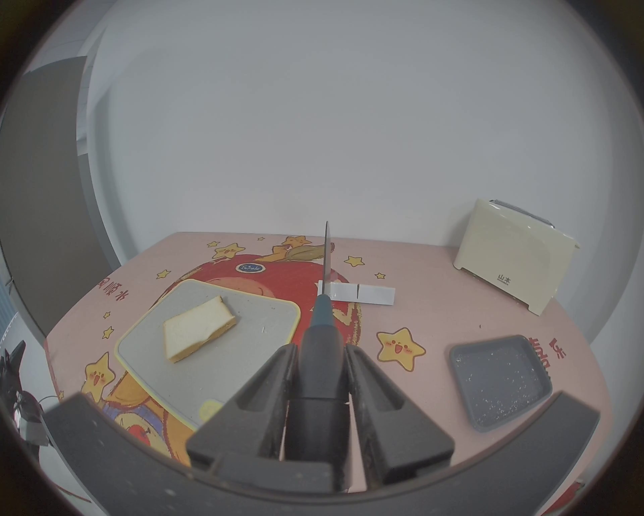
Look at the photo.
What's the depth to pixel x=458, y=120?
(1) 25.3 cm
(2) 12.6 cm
1

